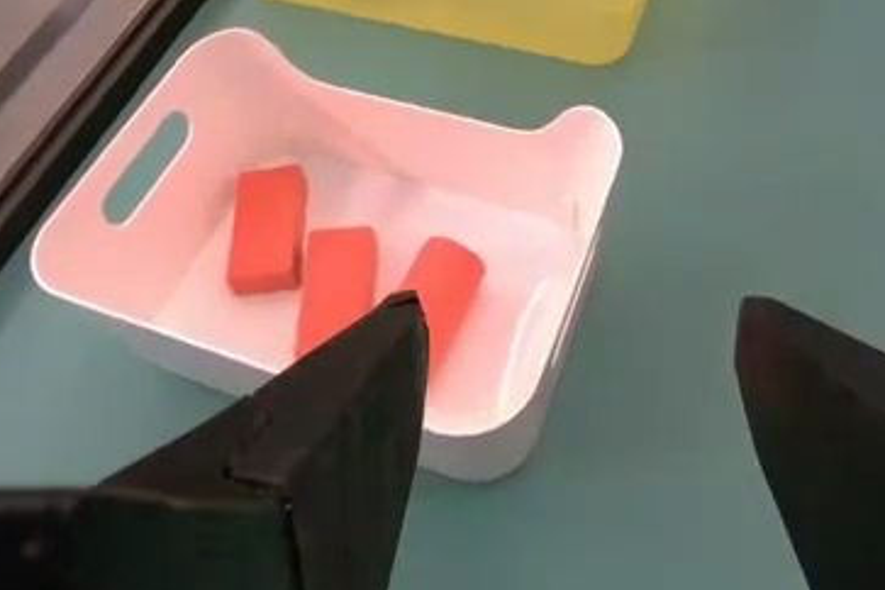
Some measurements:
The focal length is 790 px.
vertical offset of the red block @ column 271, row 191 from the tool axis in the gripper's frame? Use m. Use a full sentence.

The up/down move of the end effector in its own frame that lines it up with the red block @ column 271, row 191 is 0.072 metres down.

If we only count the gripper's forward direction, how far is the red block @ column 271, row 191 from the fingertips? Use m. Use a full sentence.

In the pointing direction, the distance still to close between the jaws and the red block @ column 271, row 191 is 0.253 metres.

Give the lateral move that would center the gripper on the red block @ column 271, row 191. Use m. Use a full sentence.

With respect to the gripper tips, the lateral displacement of the red block @ column 271, row 191 is 0.126 metres left.

